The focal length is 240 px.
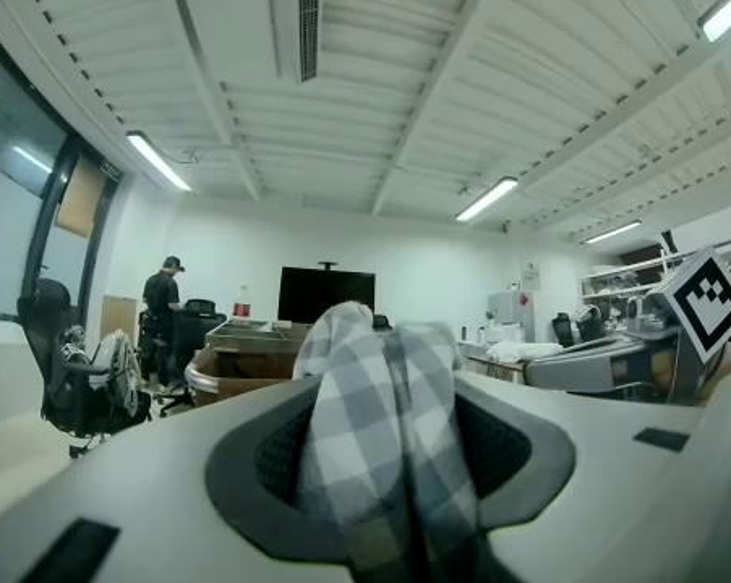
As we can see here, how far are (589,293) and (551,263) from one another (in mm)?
1448

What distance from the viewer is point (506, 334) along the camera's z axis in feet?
9.272

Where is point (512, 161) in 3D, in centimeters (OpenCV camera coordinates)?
(173.8, -151.0, 230.2)

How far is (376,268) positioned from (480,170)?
1.992 metres

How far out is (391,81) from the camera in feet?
4.832

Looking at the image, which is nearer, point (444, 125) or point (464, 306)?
point (444, 125)

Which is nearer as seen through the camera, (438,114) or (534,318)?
(438,114)

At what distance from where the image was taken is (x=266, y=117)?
194.0 cm

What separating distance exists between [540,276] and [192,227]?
601.1 cm

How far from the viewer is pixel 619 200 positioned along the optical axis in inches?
105.60

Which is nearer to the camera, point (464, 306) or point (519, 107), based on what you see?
point (519, 107)

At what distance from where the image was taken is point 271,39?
916mm

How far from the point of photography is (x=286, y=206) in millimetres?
3506

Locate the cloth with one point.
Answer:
(383, 407)

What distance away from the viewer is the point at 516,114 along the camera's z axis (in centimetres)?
159.1

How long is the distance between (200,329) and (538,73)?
138.92 inches

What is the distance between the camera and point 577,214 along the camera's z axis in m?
3.203

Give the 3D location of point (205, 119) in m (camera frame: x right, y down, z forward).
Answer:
(-1.698, -1.661, 1.903)
